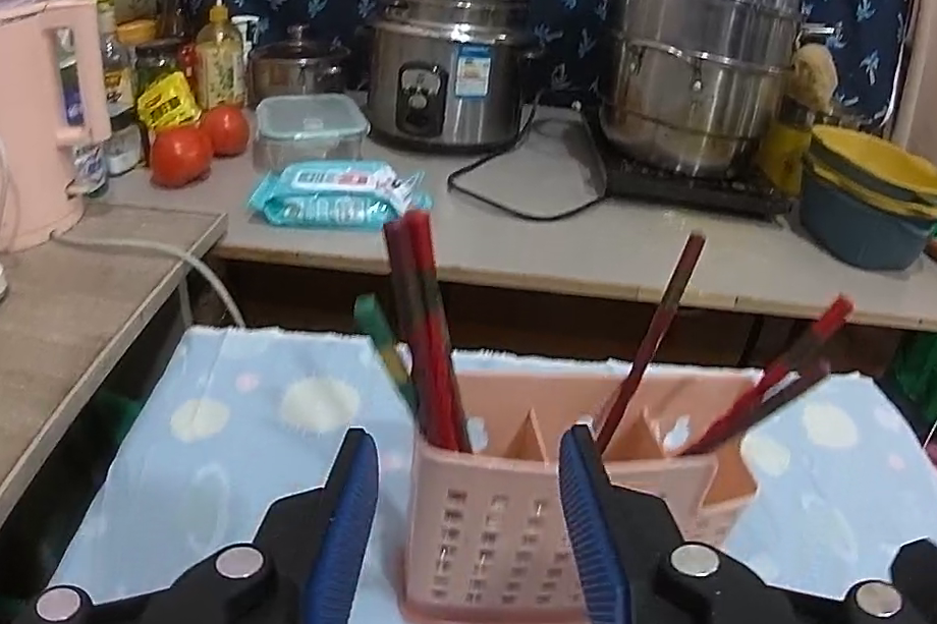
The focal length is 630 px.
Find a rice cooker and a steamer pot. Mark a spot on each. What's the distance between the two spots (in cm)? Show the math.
Rice cooker: pixel (455, 62), depth ≈ 82.3 cm
Steamer pot: pixel (710, 57), depth ≈ 72.0 cm
Offset across the image ≈ 32.5 cm
Depth offset = 82.3 - 72.0 = 10.3 cm
Distance = sqrt(offset across the image^2 + depth offset^2) = sqrt(32.5^2 + 10.3^2) = 34.1 cm
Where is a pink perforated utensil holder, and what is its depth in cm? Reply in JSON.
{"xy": [516, 515], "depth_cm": 26.6}
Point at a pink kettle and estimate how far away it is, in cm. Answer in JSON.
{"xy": [28, 128], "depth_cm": 49.3}
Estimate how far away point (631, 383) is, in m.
0.304
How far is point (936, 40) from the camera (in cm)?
85.4
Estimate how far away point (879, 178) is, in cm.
65.5
